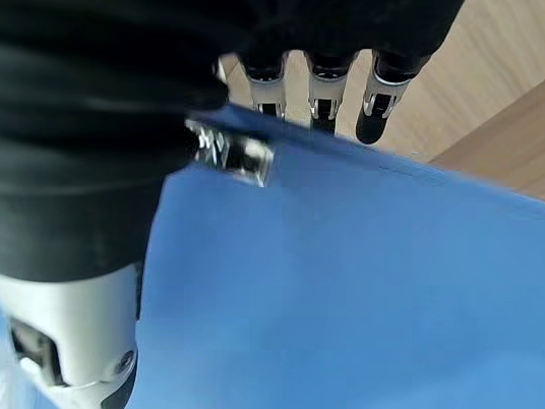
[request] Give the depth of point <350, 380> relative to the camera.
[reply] Approximately 141 millimeters.
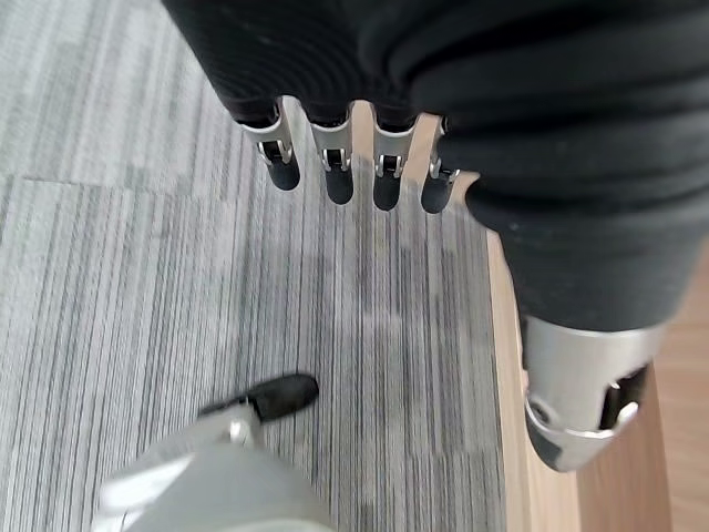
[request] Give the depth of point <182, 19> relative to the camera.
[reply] Approximately 63 millimeters.
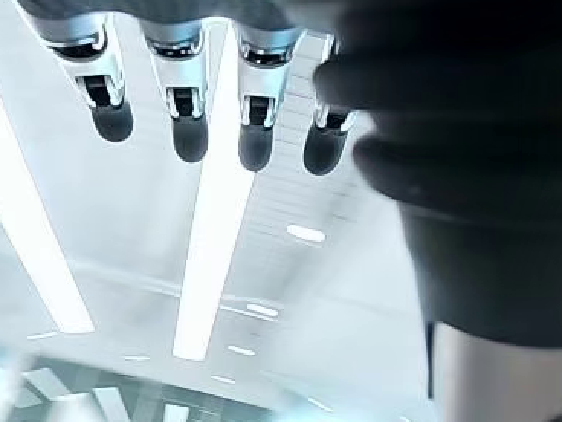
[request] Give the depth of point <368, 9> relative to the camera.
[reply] Approximately 58 millimeters.
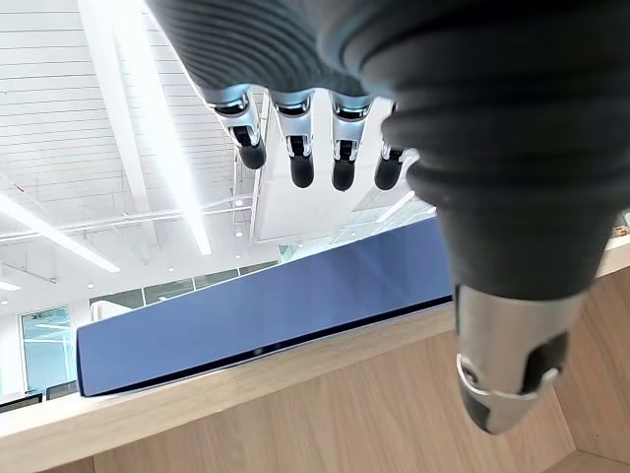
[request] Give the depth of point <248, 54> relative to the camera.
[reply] Approximately 77 millimeters.
